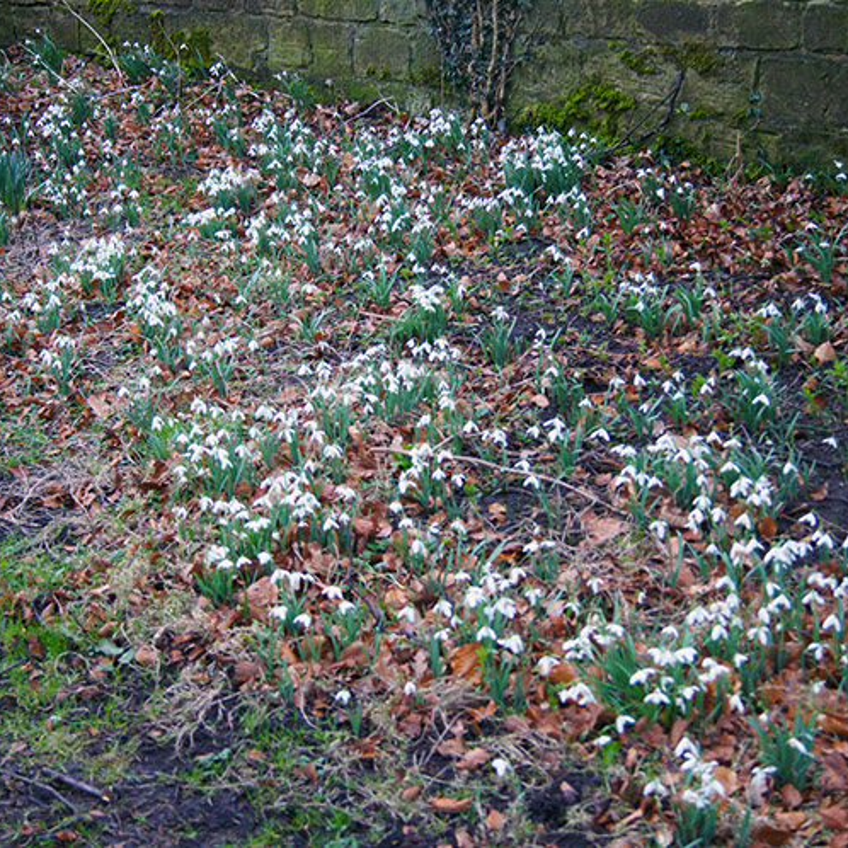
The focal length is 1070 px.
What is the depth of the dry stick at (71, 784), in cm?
257.2
